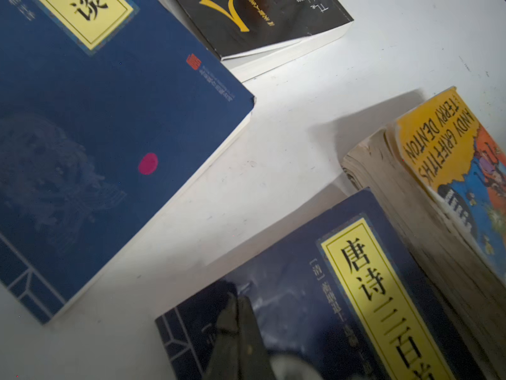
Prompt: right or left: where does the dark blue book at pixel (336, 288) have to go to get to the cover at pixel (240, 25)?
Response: Left

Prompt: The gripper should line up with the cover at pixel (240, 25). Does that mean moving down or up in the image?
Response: Up

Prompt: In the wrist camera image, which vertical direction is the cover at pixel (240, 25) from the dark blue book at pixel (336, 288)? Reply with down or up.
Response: Up

